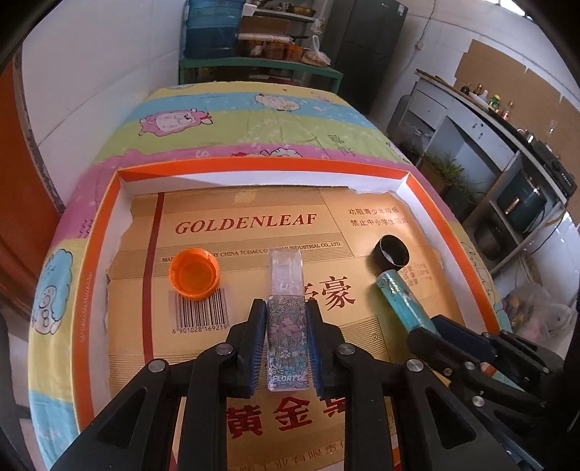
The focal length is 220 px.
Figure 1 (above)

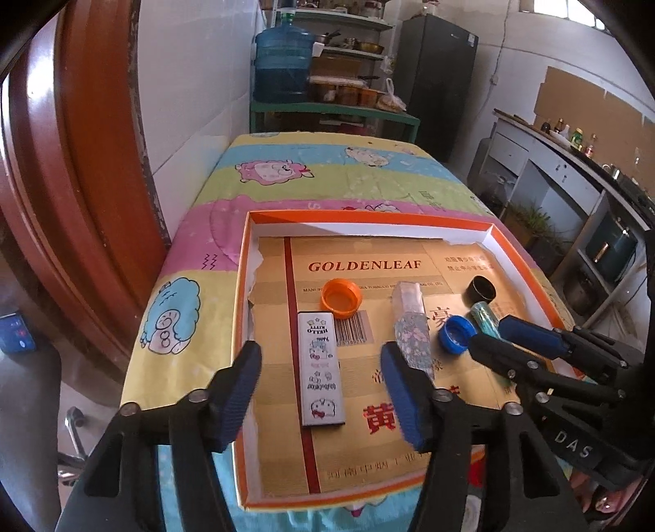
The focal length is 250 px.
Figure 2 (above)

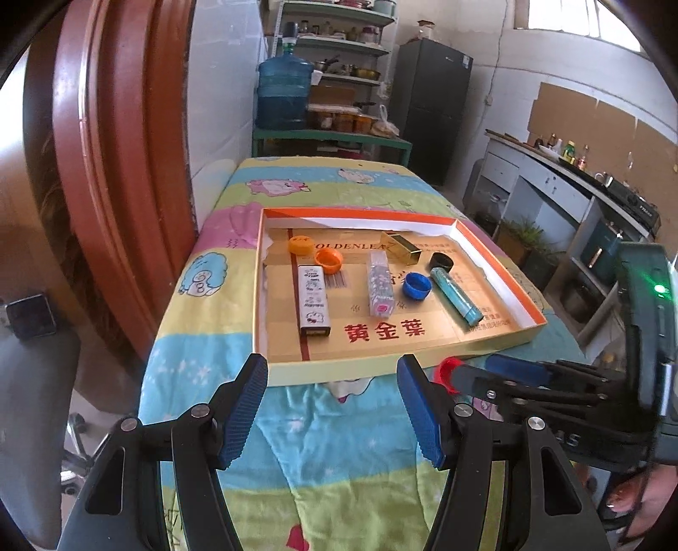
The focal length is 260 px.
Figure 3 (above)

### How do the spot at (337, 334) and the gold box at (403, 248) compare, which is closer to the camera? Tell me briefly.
The spot at (337, 334) sits closer.

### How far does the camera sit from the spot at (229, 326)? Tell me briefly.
Around 21.4 cm.

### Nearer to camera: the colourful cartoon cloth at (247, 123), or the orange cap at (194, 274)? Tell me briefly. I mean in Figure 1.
The orange cap, I think.

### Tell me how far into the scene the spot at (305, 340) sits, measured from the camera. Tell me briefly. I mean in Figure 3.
Approximately 21.3 cm.

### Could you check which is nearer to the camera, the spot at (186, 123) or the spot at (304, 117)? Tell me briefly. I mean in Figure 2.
The spot at (186, 123) sits closer.

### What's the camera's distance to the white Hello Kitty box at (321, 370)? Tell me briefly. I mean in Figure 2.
About 14.7 cm.

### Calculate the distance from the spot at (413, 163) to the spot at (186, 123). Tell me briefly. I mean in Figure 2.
Around 44.8 cm, point to point.

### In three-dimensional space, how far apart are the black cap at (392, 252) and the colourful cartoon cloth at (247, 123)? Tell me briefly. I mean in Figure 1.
Roughly 25.8 cm.

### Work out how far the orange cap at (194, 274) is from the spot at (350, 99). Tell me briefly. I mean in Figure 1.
Roughly 238.2 cm in a straight line.

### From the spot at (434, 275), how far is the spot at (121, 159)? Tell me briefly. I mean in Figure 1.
It comes to 36.1 cm.

